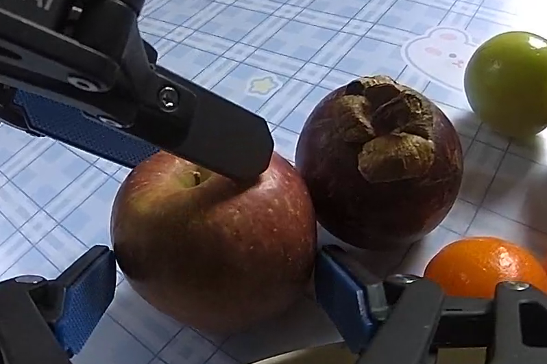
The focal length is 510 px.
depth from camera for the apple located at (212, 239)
About 4.6 inches

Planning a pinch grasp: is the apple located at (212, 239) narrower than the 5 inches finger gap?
Yes

